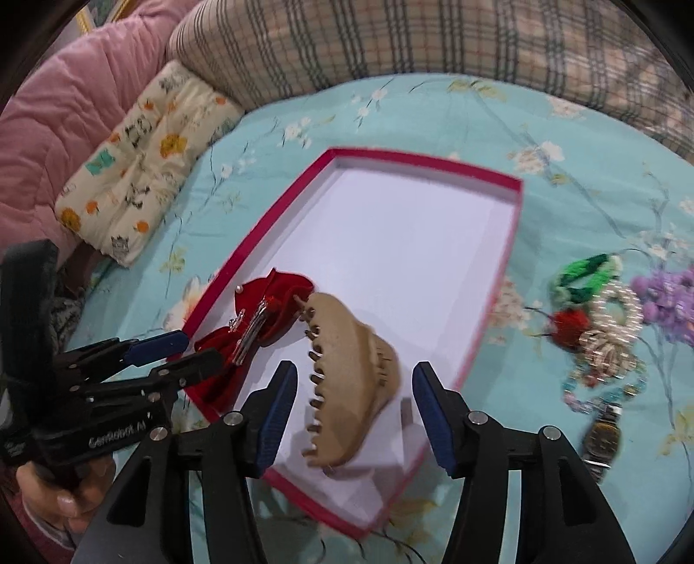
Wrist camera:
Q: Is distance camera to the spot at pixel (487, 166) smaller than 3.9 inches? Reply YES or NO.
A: NO.
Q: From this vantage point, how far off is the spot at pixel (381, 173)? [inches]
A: 10.3 inches.
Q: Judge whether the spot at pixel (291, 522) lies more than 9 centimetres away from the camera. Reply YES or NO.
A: YES.
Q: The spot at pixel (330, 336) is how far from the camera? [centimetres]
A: 16.2 centimetres.
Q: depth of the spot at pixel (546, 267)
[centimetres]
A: 17.5 centimetres.
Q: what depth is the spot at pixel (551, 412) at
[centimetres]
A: 12.5 centimetres.
